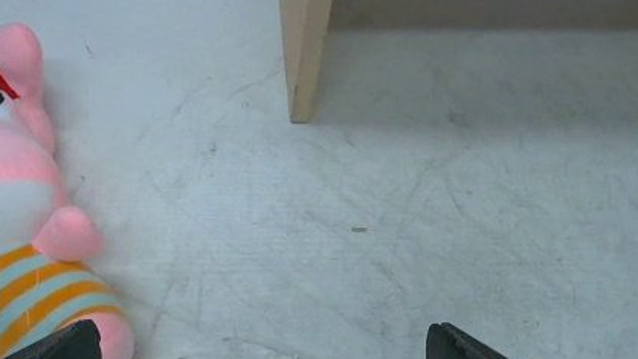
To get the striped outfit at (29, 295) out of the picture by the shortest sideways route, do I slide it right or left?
Left
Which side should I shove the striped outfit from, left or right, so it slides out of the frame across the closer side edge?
Right
